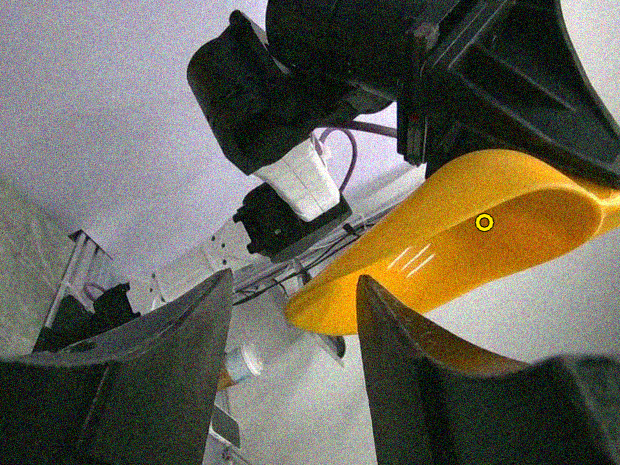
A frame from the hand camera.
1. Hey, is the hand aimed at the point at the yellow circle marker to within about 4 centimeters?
no
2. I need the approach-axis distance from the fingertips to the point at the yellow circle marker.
Approx. 3.0 centimeters.
